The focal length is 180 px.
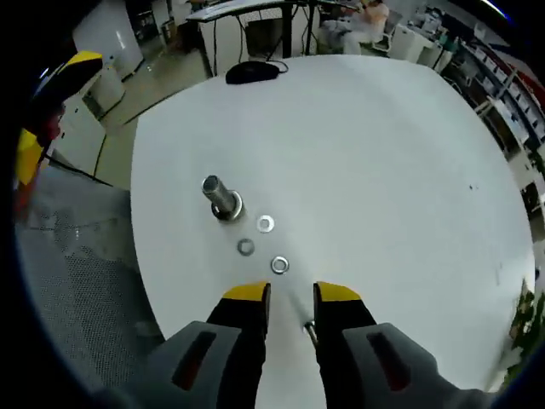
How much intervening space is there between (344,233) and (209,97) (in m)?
0.340

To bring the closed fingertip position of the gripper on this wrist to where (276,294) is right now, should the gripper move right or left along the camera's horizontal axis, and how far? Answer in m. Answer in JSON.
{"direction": "left", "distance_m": 0.023}

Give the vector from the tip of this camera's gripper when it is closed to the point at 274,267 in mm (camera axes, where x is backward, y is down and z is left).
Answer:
(-54, 11, 25)

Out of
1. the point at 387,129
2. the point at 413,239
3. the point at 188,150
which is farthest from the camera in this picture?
the point at 387,129

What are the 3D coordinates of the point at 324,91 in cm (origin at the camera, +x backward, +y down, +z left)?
(-29.4, -21.5, -7.1)

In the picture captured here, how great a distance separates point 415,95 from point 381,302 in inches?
19.81

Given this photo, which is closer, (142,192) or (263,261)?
(263,261)

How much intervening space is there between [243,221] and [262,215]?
0.023m

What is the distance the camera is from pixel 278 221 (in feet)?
0.660

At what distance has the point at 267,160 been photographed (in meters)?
0.230

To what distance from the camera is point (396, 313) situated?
0.160 meters

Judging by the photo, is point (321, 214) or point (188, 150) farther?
point (188, 150)

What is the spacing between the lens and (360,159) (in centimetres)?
23.5

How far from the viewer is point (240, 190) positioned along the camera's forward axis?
0.701 feet

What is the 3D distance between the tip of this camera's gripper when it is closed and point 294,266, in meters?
0.057

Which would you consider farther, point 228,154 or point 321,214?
point 228,154

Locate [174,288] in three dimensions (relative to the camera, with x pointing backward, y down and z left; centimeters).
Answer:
(-16.7, 10.1, 13.5)

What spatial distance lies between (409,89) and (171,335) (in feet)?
2.317

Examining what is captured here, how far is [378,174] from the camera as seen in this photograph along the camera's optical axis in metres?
0.228

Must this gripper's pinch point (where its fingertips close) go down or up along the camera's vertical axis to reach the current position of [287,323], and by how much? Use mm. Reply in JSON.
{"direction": "down", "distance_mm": 71}

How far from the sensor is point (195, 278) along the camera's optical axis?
0.174 metres

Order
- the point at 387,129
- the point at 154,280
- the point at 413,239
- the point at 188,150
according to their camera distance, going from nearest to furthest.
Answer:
1. the point at 154,280
2. the point at 413,239
3. the point at 188,150
4. the point at 387,129

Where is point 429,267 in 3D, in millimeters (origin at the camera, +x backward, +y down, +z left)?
(-179, 87, -194)

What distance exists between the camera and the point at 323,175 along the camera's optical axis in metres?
0.223

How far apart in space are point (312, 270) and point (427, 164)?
0.268 meters

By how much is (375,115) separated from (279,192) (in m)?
0.235

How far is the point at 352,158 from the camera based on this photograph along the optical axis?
0.236 metres
